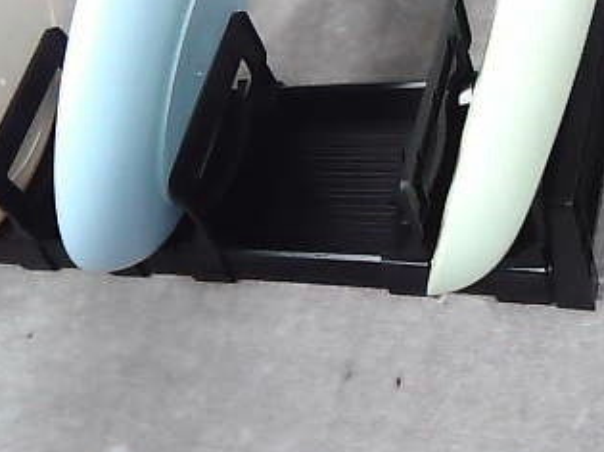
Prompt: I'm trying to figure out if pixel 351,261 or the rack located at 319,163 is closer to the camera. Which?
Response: pixel 351,261

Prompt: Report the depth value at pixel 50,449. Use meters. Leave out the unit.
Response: 0.427

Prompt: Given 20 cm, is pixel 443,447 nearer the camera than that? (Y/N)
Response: N

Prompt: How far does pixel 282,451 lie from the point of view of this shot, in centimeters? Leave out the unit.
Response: 37.9

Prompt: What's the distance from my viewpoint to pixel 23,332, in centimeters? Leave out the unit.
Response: 47.9

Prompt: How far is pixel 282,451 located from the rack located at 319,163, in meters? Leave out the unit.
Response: 0.157

